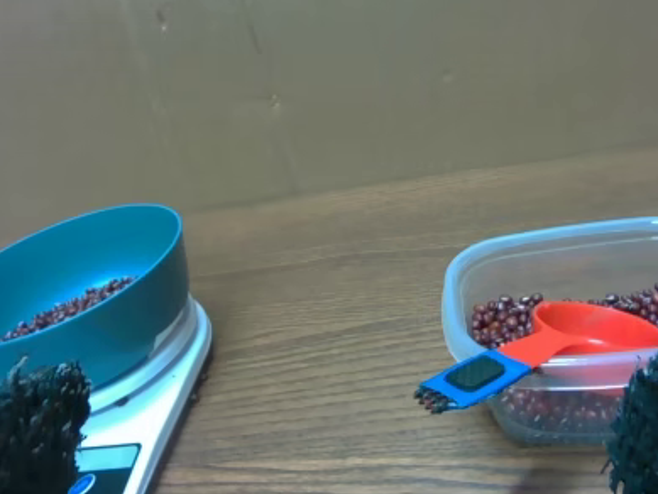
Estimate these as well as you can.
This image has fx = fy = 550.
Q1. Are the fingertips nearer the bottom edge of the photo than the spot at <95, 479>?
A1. No.

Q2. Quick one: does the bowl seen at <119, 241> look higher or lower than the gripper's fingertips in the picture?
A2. The bowl seen at <119, 241> is higher in the picture.

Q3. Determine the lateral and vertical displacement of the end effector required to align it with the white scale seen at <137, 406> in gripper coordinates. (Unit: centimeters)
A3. It's 14.1 centimeters left and 19.7 centimeters down in the gripper's frame.

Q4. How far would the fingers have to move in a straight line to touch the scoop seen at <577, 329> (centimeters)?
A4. Around 22.1 centimeters to the scoop seen at <577, 329>.

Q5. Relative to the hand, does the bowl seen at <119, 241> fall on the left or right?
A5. I'm going with left.

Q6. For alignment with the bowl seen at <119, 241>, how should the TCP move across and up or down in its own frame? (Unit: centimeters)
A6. The alignment correction needed for the bowl seen at <119, 241> in the gripper's frame is 19.6 centimeters left and 14.9 centimeters down.

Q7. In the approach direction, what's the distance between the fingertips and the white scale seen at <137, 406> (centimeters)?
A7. Roughly 18.7 centimeters.

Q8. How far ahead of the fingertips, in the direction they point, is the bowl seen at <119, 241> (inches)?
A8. Roughly 12.4 inches.

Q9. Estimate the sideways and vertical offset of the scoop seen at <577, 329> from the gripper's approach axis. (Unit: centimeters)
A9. To line the gripper up with the scoop seen at <577, 329> in its own frame, it should move 11.2 centimeters right and 10.9 centimeters down.

